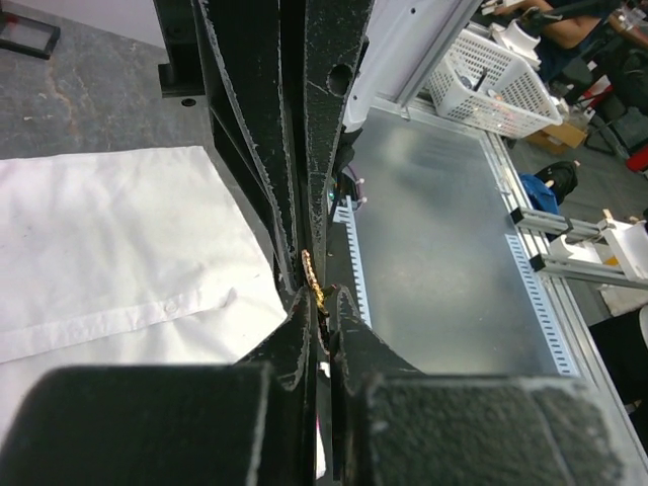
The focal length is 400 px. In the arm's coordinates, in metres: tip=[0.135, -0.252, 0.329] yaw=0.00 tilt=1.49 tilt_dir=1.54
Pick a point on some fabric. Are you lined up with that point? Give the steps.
Fabric: at (134, 263)
Where the gripper would land if lowered vertically: (213, 434)
Error right in the picture ≈ -0.117 m
Error up in the picture ≈ 0.172 m
Picture right, in the arm's axes = (cos(yaw), sin(yaw)) = (cos(0.00), sin(0.00)) = (1.000, 0.000)
Picture up, in the arm's axes = (-sin(yaw), cos(yaw)) = (0.000, 1.000)
Move = error right * picture right + error up * picture up = -0.117 * (1.000, 0.000) + 0.172 * (0.000, 1.000) = (-0.117, 0.172) m
New position = tip + move = (0.135, -0.252) + (-0.117, 0.172) = (0.018, -0.080) m
Distance to move = sqrt((-0.117)^2 + 0.172^2) = 0.208 m
Lined up (within 0.02 m)? 0.208 >= 0.02, so no
